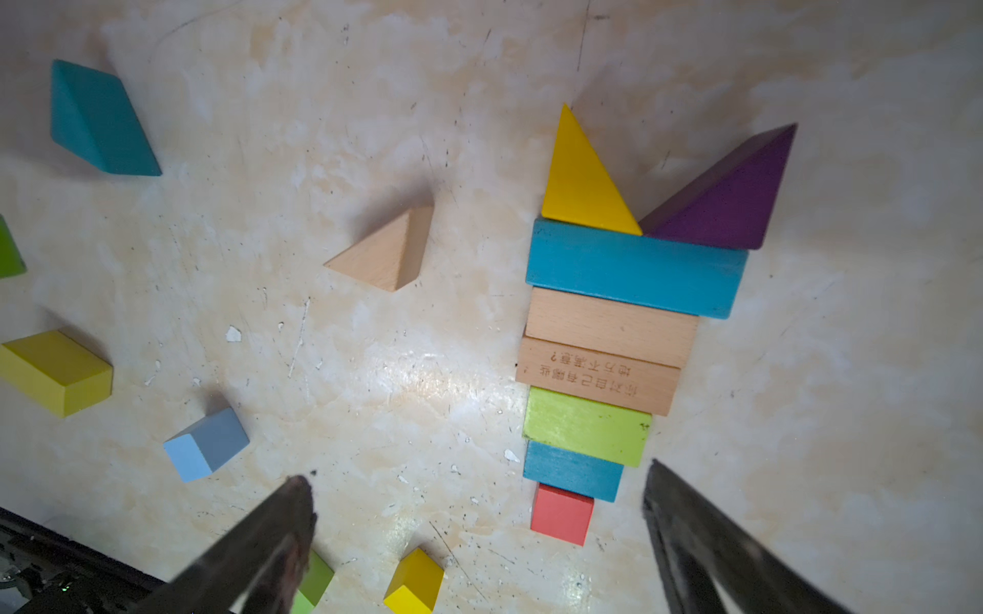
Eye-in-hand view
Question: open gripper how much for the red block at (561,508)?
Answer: 3.1 cm wide.

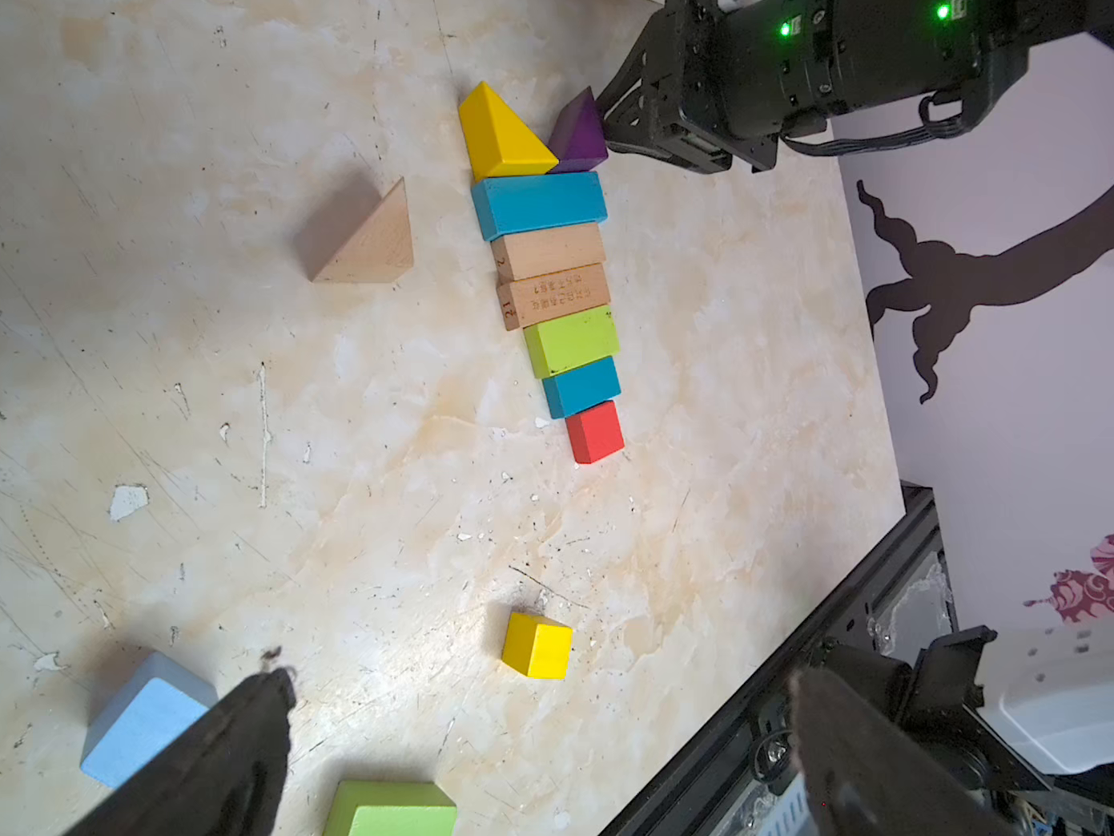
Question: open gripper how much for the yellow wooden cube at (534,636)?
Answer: 3.4 cm wide.

